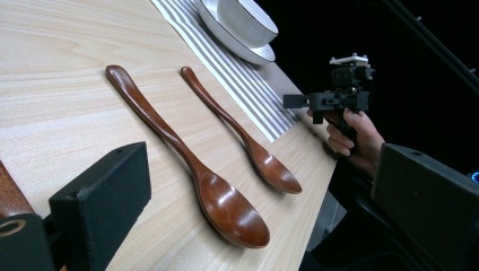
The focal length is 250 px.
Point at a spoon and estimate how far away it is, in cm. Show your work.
Pixel: (232, 215)
Opposite edges: (106, 71), (260, 247)
Size in pixels = sqrt((260 - 106)**2 + (247 - 71)**2) = 234 px
Physical size ~ 17.6 cm
Distance from the camera = focal length * physical size / size in pixels = 250 * 17.6 / 234 = 18.8 cm
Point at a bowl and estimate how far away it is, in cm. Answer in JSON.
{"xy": [243, 18], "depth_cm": 38.7}
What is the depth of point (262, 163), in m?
0.248
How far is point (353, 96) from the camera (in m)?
0.345
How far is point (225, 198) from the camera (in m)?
0.179
